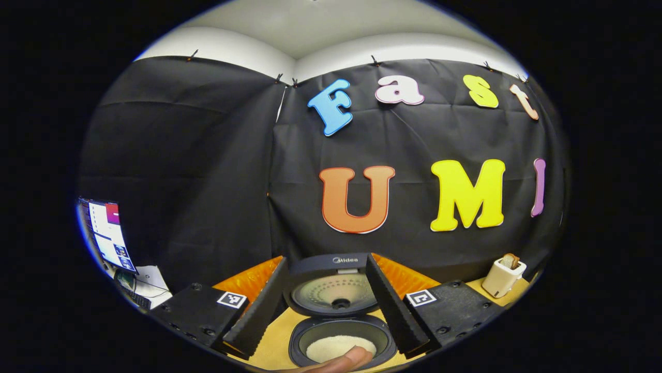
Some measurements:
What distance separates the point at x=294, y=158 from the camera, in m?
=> 0.749 meters.
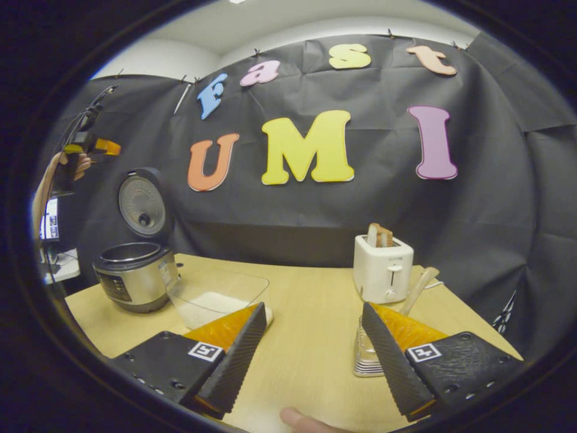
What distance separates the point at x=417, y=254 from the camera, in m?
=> 0.568 meters.
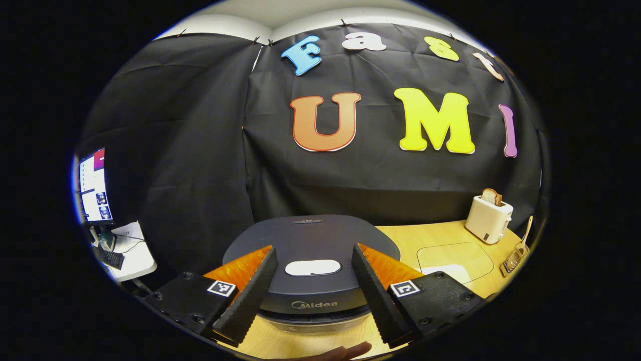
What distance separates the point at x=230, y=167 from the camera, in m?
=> 0.683 meters.
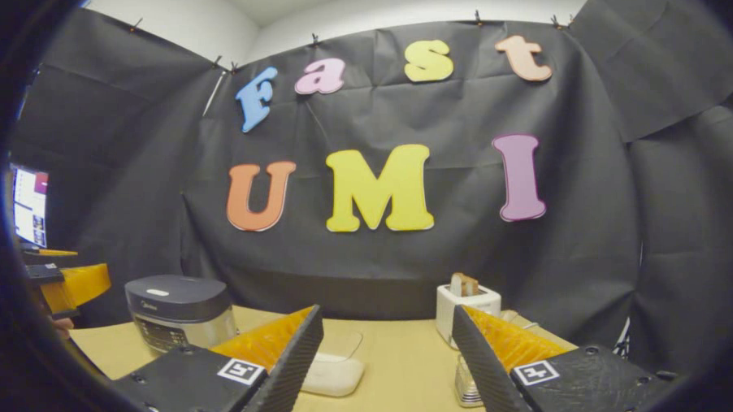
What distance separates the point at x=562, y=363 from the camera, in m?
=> 0.059 meters.
